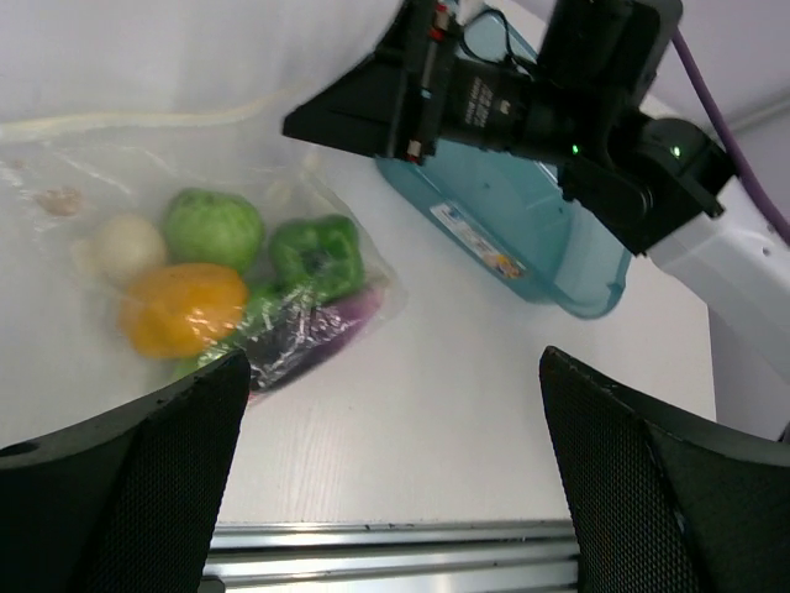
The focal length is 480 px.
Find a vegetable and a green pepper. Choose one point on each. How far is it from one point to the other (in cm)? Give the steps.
Vegetable: pixel (212, 227), depth: about 34.7 cm
Green pepper: pixel (314, 253), depth: about 36.0 cm
Difference in the image plane: about 7.3 cm
Depth difference = 36.0 - 34.7 = 1.3 cm
Straight-line distance = sqrt(difference in the image plane^2 + depth difference^2) = sqrt(7.3^2 + 1.3^2) = 7.4 cm
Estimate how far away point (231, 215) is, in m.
0.354
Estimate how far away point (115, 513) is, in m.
0.080
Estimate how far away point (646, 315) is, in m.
0.701
